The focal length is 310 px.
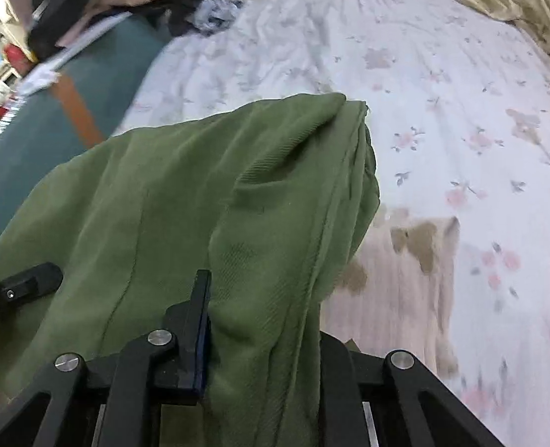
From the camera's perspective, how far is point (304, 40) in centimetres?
54.9

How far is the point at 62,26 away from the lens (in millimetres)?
481

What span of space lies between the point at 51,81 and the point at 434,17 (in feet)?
2.508

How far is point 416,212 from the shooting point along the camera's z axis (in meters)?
0.265

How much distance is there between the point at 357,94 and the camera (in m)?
0.399

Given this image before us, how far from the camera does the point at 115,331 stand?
125mm

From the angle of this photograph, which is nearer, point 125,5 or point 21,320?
point 21,320

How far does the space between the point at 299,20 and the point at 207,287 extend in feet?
2.374

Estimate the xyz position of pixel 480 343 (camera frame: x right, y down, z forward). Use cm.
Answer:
(16.1, 9.4, 18.4)

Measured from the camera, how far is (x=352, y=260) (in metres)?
0.202

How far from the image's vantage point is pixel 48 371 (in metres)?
0.056

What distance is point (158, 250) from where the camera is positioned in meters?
0.151

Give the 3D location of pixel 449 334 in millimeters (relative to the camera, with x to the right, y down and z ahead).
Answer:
(136, 86, 197)

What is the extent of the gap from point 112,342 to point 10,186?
0.406 meters

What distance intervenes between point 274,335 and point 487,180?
0.276 meters

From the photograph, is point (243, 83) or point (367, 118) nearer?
point (367, 118)

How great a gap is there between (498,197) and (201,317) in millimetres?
284

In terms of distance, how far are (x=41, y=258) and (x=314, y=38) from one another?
0.603 m

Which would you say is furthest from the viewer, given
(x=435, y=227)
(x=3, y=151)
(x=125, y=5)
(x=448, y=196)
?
(x=125, y=5)

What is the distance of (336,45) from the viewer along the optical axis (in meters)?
0.493

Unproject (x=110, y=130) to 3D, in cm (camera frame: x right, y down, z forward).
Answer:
(-35.2, -19.9, 56.9)

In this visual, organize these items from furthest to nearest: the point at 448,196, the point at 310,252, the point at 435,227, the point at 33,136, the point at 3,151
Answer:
1. the point at 33,136
2. the point at 3,151
3. the point at 448,196
4. the point at 435,227
5. the point at 310,252

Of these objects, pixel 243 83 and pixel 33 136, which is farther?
pixel 243 83
